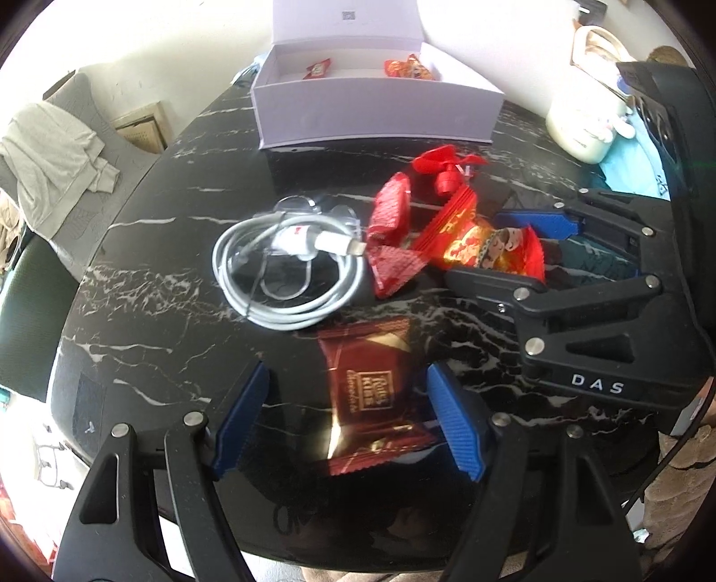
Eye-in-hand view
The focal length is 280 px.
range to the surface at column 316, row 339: 13.1 cm
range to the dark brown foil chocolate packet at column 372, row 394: 10.8 cm
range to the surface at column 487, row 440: 6.5 cm
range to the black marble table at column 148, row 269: 15.0 cm
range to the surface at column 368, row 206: 17.3 cm
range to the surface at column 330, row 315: 13.7 cm
